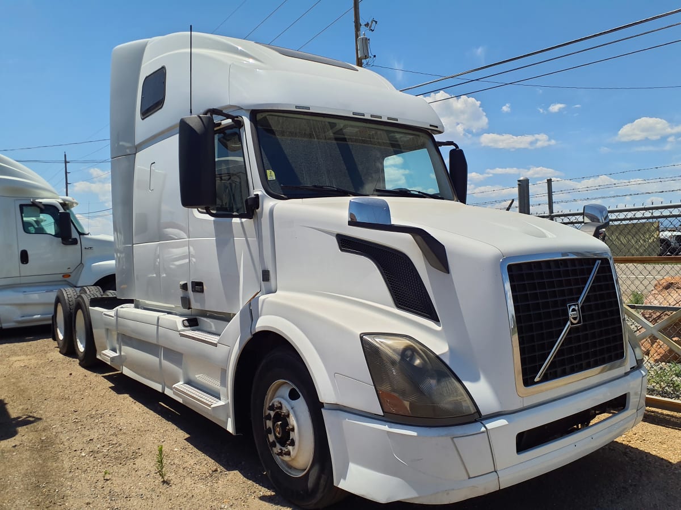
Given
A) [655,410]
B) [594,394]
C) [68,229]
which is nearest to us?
[594,394]

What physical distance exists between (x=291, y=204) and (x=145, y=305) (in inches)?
116

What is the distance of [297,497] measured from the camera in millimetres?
3287

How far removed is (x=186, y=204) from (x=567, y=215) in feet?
20.6

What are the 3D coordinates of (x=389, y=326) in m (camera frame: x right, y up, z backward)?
(0.26, -0.38, -2.88)

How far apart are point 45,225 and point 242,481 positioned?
354 inches

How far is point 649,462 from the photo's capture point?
3881 millimetres

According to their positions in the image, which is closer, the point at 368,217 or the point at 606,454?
the point at 368,217

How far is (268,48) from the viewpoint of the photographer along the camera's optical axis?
462cm

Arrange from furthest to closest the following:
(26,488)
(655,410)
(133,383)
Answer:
(133,383), (655,410), (26,488)

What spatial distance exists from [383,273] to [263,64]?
7.00ft

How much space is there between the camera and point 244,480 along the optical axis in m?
3.85

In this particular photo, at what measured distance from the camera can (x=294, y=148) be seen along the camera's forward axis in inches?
154

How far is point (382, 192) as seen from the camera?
13.4 ft

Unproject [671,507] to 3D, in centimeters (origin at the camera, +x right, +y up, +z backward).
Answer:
(200, -153, -328)

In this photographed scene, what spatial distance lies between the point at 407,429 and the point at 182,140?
2.39 m

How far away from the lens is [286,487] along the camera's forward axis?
133 inches

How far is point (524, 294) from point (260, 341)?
5.92 ft

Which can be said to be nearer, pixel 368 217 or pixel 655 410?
pixel 368 217

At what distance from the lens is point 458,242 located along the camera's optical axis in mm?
2891

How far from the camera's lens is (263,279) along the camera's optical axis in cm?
380

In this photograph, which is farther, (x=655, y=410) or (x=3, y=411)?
(x=3, y=411)

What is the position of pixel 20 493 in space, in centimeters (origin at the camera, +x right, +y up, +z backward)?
(-225, -168, -380)
